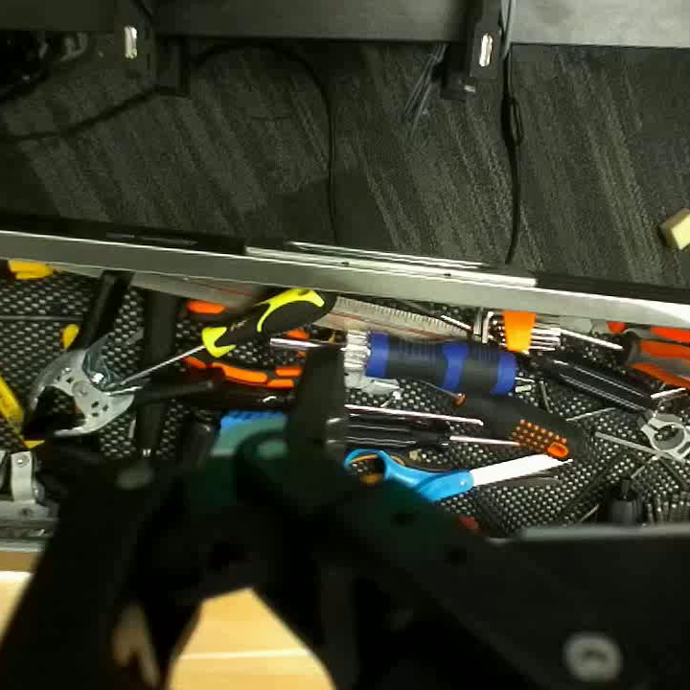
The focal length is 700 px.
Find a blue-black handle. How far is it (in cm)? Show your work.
Location: (440, 365)
Edge pixels: (367, 349), (516, 377)
Size in the image = √((516 - 367)² + (377 - 349)²) = 152 px
Physical size ≈ 11.8 cm
Distance = focal length × physical size / size in the image = 700 × 11.8 / 152 = 54.3 cm
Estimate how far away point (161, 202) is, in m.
1.207
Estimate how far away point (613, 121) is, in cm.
134.7
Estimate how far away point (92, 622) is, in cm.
7.6
